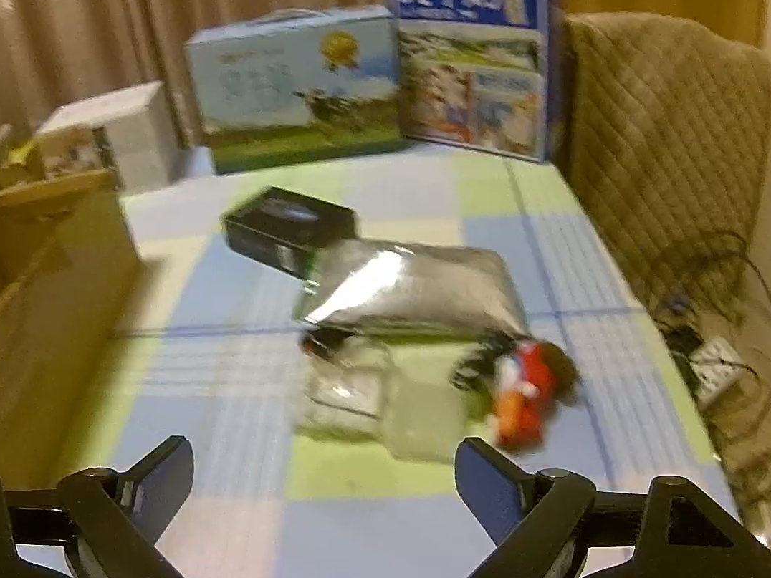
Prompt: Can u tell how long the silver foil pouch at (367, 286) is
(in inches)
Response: 7.4

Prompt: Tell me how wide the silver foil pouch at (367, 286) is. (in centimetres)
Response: 7.8

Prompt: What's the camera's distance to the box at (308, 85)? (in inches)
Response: 26.6

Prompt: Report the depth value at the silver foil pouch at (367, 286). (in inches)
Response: 17.6

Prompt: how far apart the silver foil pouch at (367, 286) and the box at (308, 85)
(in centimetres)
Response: 37.1

